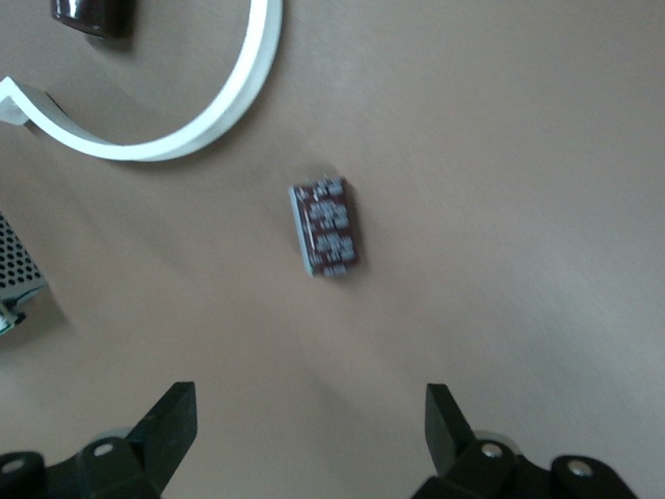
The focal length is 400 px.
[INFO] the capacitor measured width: 28 millimeters
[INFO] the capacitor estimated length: 49 millimeters
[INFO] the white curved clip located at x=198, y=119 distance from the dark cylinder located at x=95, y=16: 76 millimeters
